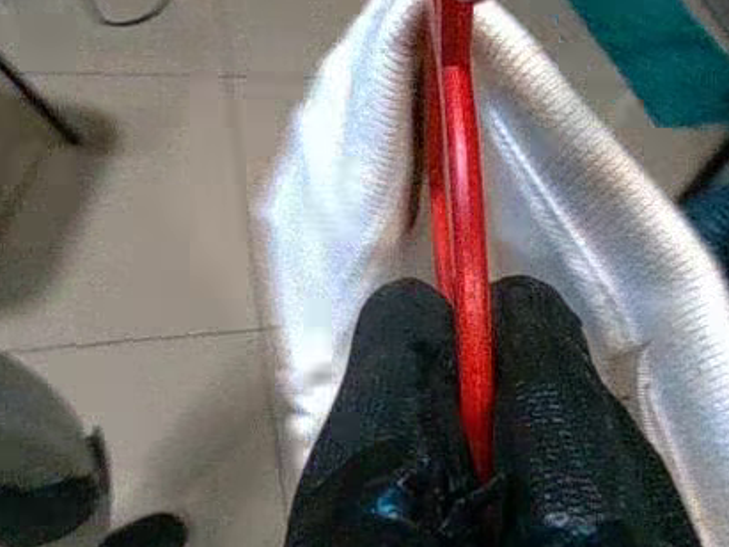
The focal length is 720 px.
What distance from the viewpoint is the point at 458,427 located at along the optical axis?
6.9 centimetres

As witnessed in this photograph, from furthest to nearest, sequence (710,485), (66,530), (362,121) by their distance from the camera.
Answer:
(66,530)
(362,121)
(710,485)

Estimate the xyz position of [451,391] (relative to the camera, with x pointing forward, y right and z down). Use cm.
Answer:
(7.2, 0.9, 1.2)

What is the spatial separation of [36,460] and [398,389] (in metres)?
0.532

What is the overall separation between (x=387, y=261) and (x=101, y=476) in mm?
570

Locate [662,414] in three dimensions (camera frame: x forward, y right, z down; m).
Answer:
(0.100, 0.043, 0.020)

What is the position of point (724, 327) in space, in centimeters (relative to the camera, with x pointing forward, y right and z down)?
(9.6, 5.0, 0.8)

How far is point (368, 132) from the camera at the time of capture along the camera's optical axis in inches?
4.95

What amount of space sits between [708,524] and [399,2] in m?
0.086

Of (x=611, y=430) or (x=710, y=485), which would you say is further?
(x=710, y=485)

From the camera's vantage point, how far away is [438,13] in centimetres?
8.9

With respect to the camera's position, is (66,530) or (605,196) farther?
(66,530)

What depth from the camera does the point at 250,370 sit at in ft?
3.367

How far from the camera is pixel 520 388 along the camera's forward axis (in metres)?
0.069

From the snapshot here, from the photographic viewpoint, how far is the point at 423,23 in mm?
108

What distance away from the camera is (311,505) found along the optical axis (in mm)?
66

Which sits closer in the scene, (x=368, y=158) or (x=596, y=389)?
(x=596, y=389)

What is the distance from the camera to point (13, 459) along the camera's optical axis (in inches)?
20.05

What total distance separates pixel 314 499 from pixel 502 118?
6.6cm

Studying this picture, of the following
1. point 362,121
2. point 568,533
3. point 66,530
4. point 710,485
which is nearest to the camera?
point 568,533

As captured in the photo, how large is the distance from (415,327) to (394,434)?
1.6cm

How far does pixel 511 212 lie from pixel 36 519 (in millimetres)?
554

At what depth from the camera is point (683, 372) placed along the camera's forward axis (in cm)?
9.8
